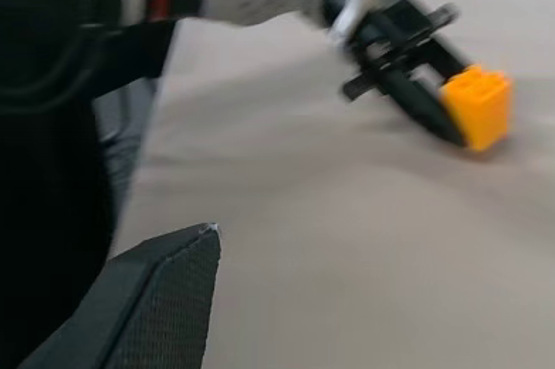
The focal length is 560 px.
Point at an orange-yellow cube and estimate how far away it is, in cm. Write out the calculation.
Pixel: (476, 94)
Opposite edges: (465, 71), (502, 136)
Span in the image = sqrt((502 - 465)**2 + (136 - 71)**2) = 75 px
Actual span ~ 5.0 cm
Distance from the camera = focal length * actual span / span in the image = 560 * 5.0 / 75 = 37.3 cm
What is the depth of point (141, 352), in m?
0.067
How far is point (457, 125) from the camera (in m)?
0.358
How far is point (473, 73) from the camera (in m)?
0.355
